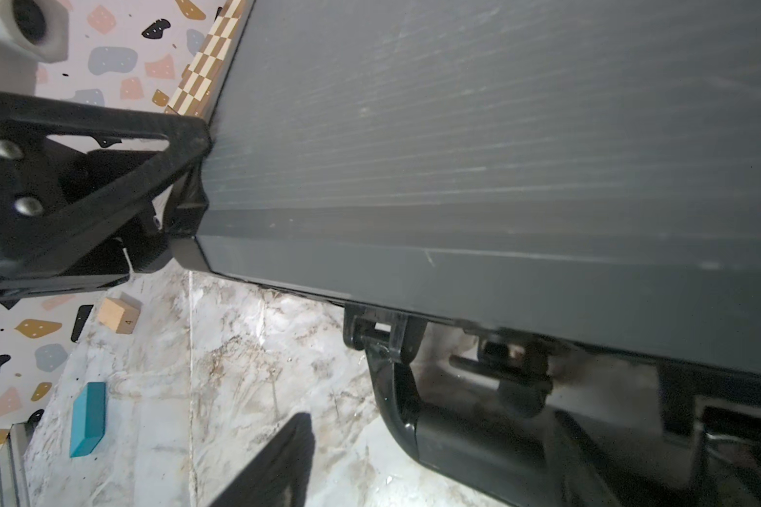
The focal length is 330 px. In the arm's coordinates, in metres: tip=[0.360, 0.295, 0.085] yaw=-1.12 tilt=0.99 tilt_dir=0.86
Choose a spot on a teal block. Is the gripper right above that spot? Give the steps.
Teal block: pixel (90, 401)
Spot straight below the gripper: (498, 420)
Error right in the image ~ -0.439 m
Error up in the image ~ 0.000 m
Image right, in the arm's axes = (cos(yaw), sin(yaw)) = (cos(-1.12), sin(-1.12)) = (0.436, -0.900)
Image up, in the arm's axes = (-sin(yaw), cos(yaw)) = (0.900, 0.436)
Move = error right * image right + error up * image up = -0.439 * (0.436, -0.900) + 0.000 * (0.900, 0.436) = (-0.191, 0.395) m
New position = tip + move = (0.360, 0.295) + (-0.191, 0.395) = (0.169, 0.690) m
Distance to move = sqrt((-0.191)**2 + 0.395**2) = 0.439 m
Lined up (within 0.02 m)? 0.439 >= 0.02, so no
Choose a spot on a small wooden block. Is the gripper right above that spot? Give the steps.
Small wooden block: pixel (116, 314)
Spot straight below the gripper: (498, 420)
Error right in the image ~ -0.430 m
Error up in the image ~ 0.083 m
Image right, in the arm's axes = (cos(yaw), sin(yaw)) = (cos(-1.12), sin(-1.12)) = (0.436, -0.900)
Image up, in the arm's axes = (-sin(yaw), cos(yaw)) = (0.900, 0.436)
Move = error right * image right + error up * image up = -0.430 * (0.436, -0.900) + 0.083 * (0.900, 0.436) = (-0.113, 0.423) m
New position = tip + move = (0.360, 0.295) + (-0.113, 0.423) = (0.247, 0.718) m
Distance to move = sqrt((-0.113)**2 + 0.423**2) = 0.438 m
Lined up (within 0.02 m)? 0.438 >= 0.02, so no
